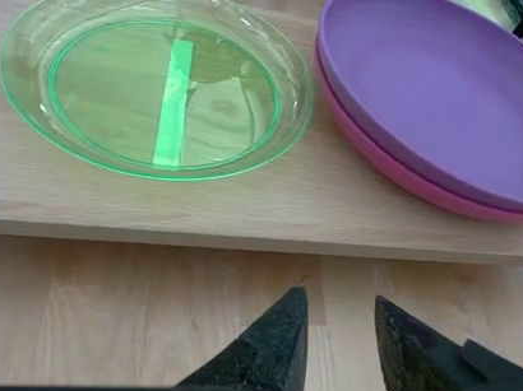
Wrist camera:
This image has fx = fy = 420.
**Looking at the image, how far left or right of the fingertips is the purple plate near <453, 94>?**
9.7 cm to the right

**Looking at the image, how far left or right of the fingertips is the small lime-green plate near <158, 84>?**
8.5 cm to the left

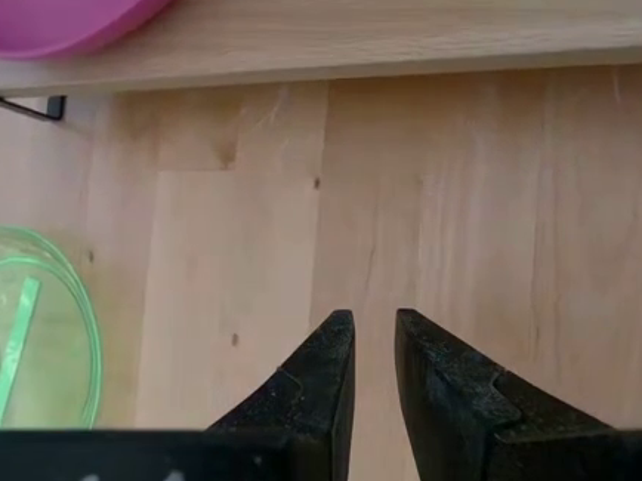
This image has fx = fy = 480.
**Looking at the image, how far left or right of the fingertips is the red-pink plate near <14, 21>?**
15.4 cm to the left

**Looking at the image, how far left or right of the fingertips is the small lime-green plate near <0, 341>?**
20.8 cm to the left

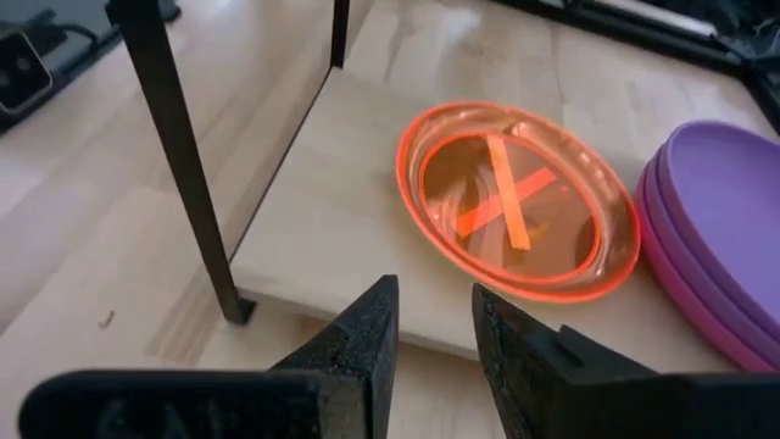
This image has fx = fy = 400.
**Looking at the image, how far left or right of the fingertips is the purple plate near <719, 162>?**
23.5 cm to the right

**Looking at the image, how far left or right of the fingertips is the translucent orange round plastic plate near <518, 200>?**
7.0 cm to the right

